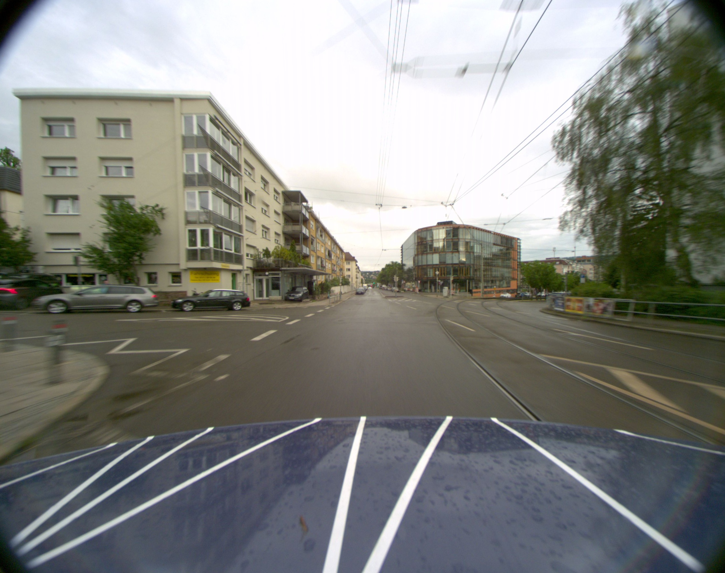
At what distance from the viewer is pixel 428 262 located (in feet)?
217

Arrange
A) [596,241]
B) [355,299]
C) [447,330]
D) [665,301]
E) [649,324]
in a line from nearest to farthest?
[447,330], [649,324], [665,301], [596,241], [355,299]

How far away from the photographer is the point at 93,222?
18.6m

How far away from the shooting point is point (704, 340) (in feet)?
25.0

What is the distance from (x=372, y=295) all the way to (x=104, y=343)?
3480 centimetres

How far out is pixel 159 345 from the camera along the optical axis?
23.7 feet

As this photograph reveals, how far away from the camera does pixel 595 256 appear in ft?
58.5

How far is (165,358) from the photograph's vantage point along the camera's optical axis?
6070mm

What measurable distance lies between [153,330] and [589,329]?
15951 mm

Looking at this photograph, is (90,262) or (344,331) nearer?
(344,331)

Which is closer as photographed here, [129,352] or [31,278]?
[129,352]

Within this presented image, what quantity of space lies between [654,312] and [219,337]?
18704mm

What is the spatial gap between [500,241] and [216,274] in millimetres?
75822

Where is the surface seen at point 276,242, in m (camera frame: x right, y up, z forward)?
(-11.10, 5.92, 32.36)

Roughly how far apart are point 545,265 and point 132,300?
2004 inches

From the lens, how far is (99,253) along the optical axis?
16958 mm

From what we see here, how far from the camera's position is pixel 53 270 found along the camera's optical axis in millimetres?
18692

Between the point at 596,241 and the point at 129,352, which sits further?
the point at 596,241

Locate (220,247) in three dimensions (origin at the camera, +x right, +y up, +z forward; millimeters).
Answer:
(-13045, 3827, 23146)

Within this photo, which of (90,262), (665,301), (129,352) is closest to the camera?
(129,352)

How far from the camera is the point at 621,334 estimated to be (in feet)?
27.3

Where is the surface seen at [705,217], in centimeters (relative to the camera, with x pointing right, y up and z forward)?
(1576, 329, 1175)

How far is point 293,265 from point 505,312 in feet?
72.2
